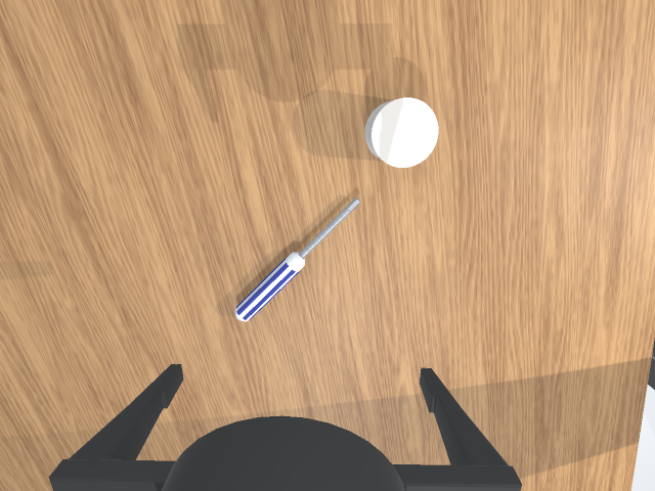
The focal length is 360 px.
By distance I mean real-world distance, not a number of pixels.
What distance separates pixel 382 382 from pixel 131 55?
304 millimetres

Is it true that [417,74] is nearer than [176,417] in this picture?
Yes

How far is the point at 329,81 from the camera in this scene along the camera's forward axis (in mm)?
229

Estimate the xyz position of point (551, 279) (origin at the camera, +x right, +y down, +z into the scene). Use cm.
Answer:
(17.5, 2.7, 27.9)

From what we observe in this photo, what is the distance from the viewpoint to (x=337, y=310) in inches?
11.21

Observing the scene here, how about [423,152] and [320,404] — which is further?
[320,404]

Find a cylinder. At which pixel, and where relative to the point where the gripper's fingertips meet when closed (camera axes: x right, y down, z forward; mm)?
(402,132), offset (54, -117, 65)

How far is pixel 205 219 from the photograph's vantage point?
258mm

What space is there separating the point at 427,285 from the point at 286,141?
152mm

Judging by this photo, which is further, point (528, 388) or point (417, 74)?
point (528, 388)

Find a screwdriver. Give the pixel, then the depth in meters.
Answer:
(285, 271), 0.258 meters

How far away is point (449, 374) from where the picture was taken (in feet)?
1.009

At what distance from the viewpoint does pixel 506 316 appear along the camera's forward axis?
28.9 centimetres

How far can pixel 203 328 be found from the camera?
0.288 metres

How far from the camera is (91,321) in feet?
0.932

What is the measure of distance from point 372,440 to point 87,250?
0.290 m

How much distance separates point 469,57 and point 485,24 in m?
0.020

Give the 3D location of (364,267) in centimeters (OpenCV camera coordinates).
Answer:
(2.9, 1.7, 27.3)

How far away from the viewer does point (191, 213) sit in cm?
25.6
